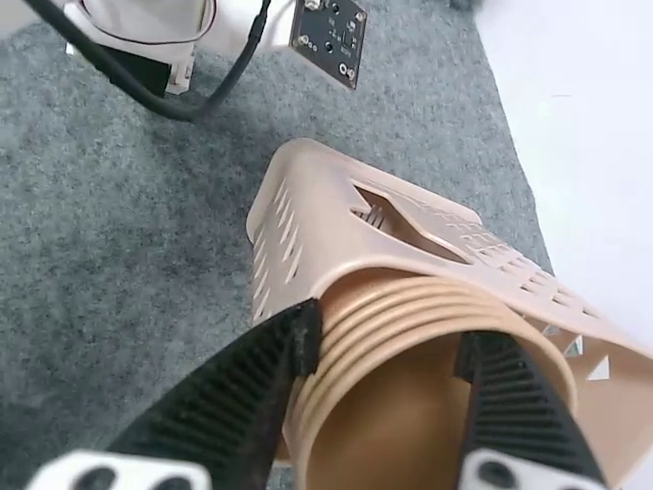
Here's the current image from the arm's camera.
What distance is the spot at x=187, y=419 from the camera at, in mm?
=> The spot at x=187, y=419 sits about 87 millimetres away.
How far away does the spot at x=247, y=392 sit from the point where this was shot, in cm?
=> About 9.7 centimetres.
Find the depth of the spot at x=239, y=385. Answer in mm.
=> Roughly 98 millimetres from the viewpoint.
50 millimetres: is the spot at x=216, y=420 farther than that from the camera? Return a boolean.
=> True
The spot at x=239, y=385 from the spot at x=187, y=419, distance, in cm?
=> Best guess: 1.4 centimetres.
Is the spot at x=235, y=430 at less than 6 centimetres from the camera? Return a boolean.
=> False
